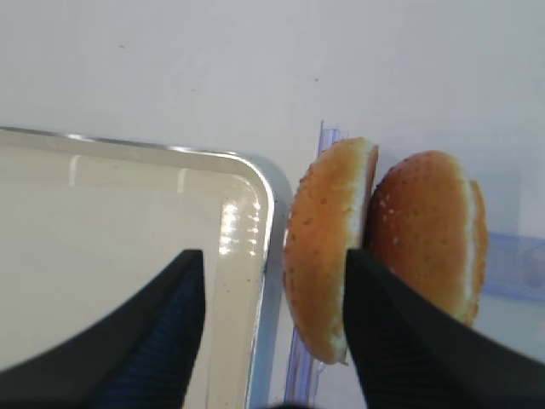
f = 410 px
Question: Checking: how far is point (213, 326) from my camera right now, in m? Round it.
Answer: 0.25 metres.

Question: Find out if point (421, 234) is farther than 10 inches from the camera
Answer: No.

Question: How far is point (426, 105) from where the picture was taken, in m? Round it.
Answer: 0.24 metres.

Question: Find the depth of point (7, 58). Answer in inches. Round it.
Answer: 11 inches.

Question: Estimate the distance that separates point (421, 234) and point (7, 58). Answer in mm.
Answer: 291 millimetres.

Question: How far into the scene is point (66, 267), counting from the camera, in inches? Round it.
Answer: 11 inches.

